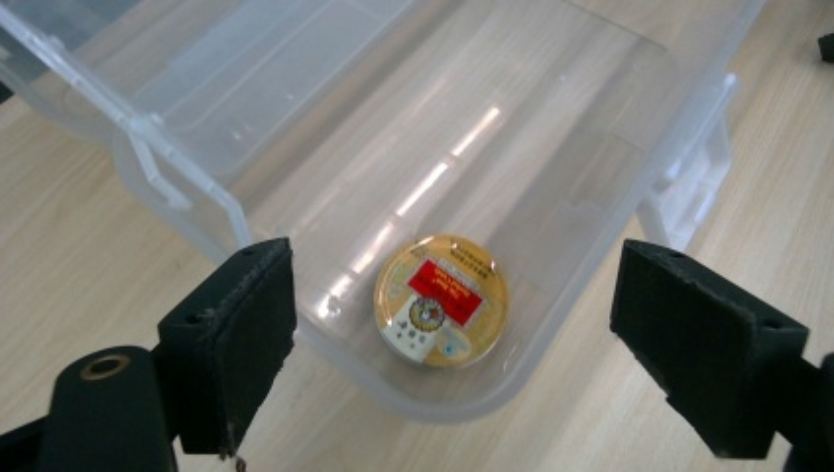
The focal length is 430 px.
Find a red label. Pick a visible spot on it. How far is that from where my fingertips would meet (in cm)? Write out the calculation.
Where the fingertips would meet: pixel (455, 260), depth ≈ 11.2 cm
Red label: pixel (441, 299), depth ≈ 21.7 cm
Ahead = object depth − fingertip depth = 21.7 − 11.2 = 10.5 cm
Right of the fingertips ≈ 0.3 cm
Down from the fingertips ≈ 2.6 cm
Distance = √(ahead² + right² + down²) = √(10.5² + 0.3² + 2.6²) = 10.8 cm
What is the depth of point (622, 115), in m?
0.291
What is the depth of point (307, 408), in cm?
22.5
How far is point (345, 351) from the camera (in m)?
0.235
